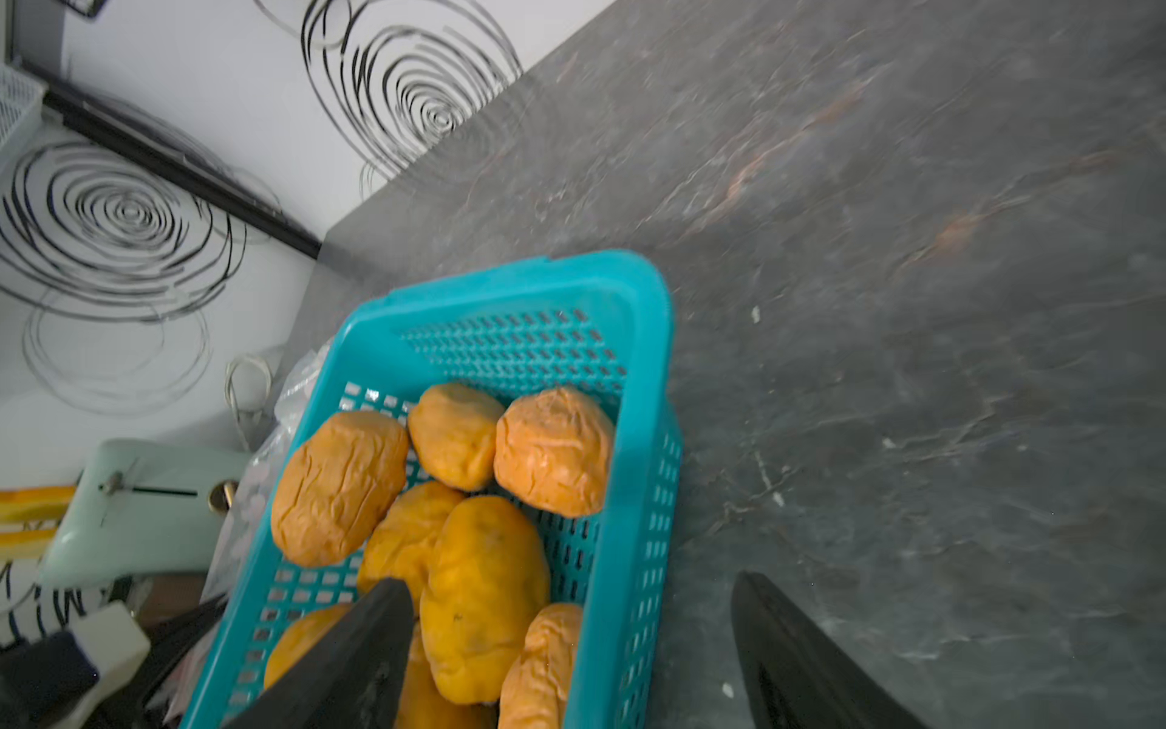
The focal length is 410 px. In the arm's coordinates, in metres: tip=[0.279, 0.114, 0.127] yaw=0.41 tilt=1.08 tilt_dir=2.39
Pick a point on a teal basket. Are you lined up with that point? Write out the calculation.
Teal basket: at (524, 327)
Where the gripper would land if lowered vertically: (621, 595)
Error right in the picture ≈ -0.061 m
Error up in the picture ≈ 0.110 m
Picture right, in the arm's axes = (cos(yaw), sin(yaw)) = (cos(0.41), sin(0.41)) = (0.917, 0.399)
Picture up, in the arm's axes = (-sin(yaw), cos(yaw)) = (-0.399, 0.917)
Move = error right × picture right + error up × picture up = -0.061 × (0.917, 0.399) + 0.110 × (-0.399, 0.917) = (-0.100, 0.077) m
Goal = tip + move = (0.279, 0.114) + (-0.100, 0.077) = (0.179, 0.191) m
Length of the move = √((-0.100)² + 0.077²) = 0.126 m
Lined up (within 0.02 m)? 0.126 ≥ 0.02, so no
